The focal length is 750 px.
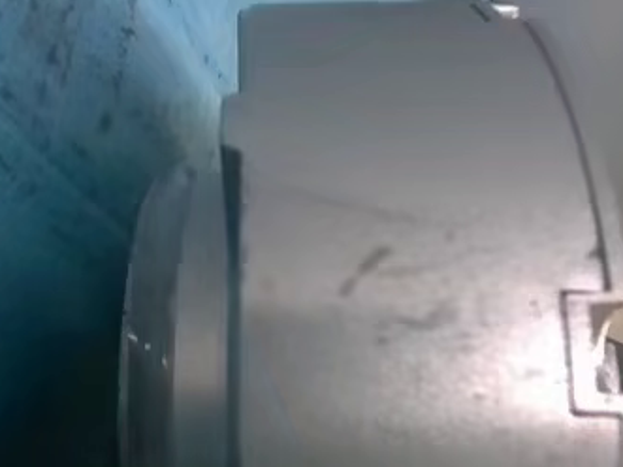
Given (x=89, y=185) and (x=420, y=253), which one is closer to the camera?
(x=420, y=253)

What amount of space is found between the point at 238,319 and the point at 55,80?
5.3 centimetres

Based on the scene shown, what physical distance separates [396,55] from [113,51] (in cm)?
5.2

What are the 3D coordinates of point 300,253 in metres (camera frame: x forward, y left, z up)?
(0.060, 0.001, -0.002)

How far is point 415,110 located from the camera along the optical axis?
0.068 metres

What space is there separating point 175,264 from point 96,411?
0.059 feet

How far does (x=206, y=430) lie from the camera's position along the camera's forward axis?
0.066 meters

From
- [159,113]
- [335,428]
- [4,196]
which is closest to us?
[335,428]

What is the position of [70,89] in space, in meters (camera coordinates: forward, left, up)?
(0.098, 0.032, 0.019)

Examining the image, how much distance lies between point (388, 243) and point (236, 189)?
1.4 centimetres

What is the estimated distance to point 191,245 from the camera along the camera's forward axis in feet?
0.259

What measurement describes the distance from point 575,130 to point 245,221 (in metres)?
0.031

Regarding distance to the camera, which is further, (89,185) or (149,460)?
(89,185)

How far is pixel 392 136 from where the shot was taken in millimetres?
66

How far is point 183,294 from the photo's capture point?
7.4 centimetres

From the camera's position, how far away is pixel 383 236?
2.40 inches

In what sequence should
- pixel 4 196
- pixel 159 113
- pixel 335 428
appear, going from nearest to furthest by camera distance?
pixel 335 428 → pixel 4 196 → pixel 159 113

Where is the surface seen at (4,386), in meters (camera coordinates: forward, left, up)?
(0.077, 0.033, -0.017)

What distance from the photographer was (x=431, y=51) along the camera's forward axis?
0.243 feet

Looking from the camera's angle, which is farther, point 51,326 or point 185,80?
point 185,80

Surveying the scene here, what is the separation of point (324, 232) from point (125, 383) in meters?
0.029

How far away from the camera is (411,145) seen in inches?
2.59

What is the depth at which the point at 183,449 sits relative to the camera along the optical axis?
66 mm
